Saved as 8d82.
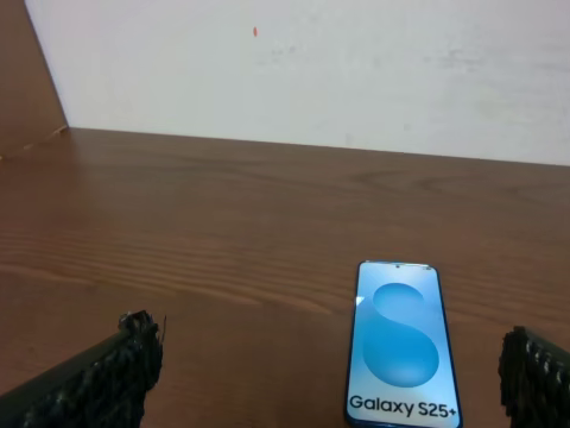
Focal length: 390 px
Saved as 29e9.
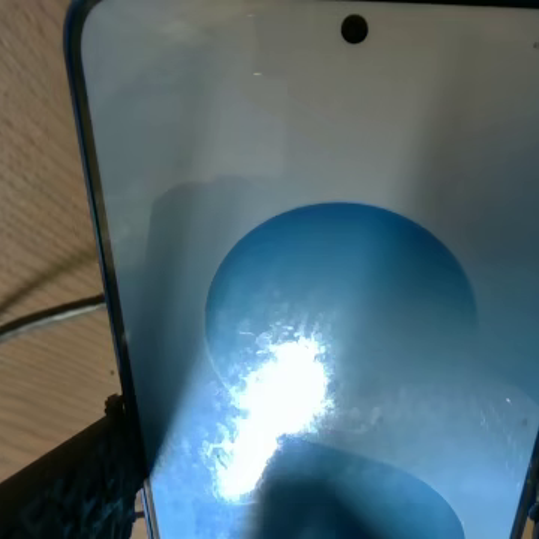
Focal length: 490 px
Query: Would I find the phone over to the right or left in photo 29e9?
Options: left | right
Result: right
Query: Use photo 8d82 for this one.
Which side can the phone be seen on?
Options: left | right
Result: right
